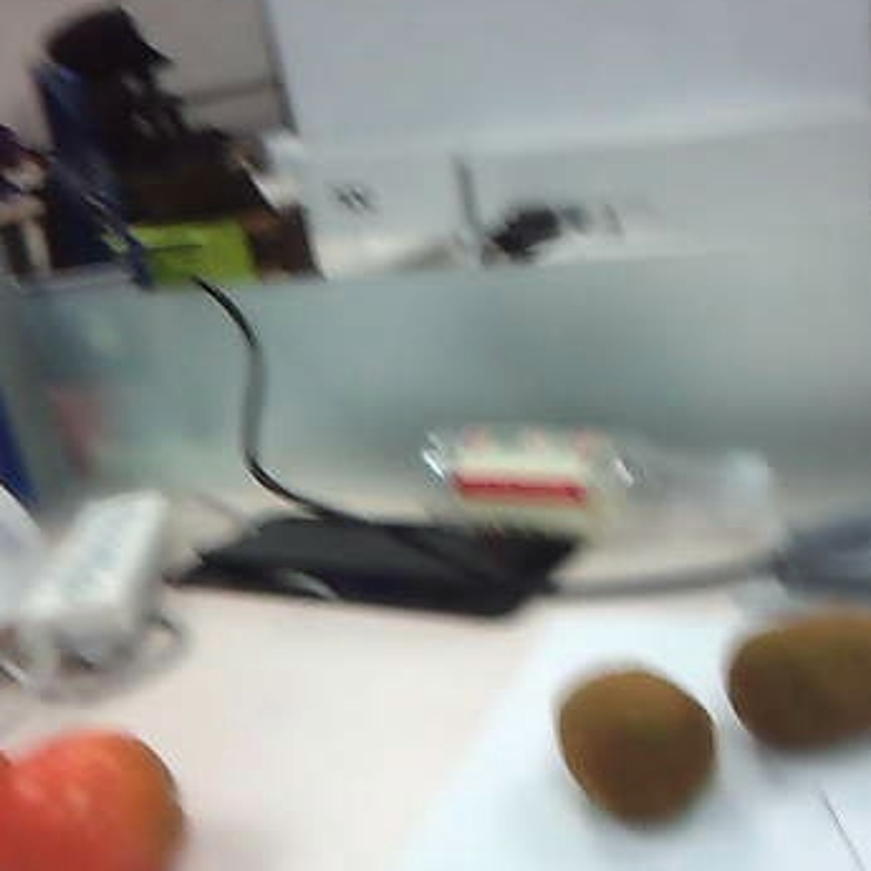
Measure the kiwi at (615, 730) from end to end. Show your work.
Actual span ≈ 6.0 cm
Edges: (569, 697), (698, 790)
Apparent span = sqrt((698 - 569)^2 + (790 - 697)^2) = 159 px
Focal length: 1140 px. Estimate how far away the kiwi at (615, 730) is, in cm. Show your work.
Depth = focal length * actual span / apparent span = 1140 * 6.0 / 159 = 43.0 cm
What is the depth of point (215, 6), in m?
5.430
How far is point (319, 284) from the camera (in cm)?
76.5
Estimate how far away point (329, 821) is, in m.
0.489
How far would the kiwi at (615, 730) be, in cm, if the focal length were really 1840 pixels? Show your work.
Depth = focal length * actual span / apparent span = 1840 * 6.0 / 159 = 69.4 cm
